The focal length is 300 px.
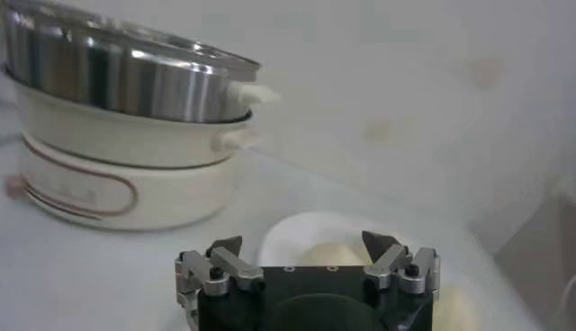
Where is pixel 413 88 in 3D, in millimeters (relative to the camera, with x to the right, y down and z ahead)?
(259, -173, 620)

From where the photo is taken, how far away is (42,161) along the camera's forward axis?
292 millimetres

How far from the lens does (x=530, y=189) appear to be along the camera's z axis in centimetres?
60.1

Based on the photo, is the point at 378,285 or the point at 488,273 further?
the point at 488,273

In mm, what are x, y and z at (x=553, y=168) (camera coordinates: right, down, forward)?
(524, -5, 585)

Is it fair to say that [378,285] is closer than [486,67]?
Yes

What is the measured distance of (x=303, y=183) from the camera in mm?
688

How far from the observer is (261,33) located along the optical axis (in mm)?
685

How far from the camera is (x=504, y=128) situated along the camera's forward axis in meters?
0.59

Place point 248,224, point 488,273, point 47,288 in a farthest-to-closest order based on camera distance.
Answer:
point 488,273 → point 248,224 → point 47,288

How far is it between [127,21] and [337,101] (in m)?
0.57

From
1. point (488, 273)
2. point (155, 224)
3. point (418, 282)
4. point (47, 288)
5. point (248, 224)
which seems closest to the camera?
point (418, 282)

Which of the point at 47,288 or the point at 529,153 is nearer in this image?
the point at 47,288

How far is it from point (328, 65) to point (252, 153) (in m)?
0.28

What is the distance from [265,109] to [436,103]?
0.38 metres

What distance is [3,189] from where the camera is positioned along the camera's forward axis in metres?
0.31

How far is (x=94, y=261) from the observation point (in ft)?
0.96

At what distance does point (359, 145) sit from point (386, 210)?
0.16 meters

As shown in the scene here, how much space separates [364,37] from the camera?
0.64 m

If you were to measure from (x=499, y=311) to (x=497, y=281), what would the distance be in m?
0.12

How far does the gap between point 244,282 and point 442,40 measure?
64.1cm

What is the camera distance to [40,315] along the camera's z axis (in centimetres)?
23.1

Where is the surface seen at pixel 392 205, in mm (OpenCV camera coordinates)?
(233, 78, 673)
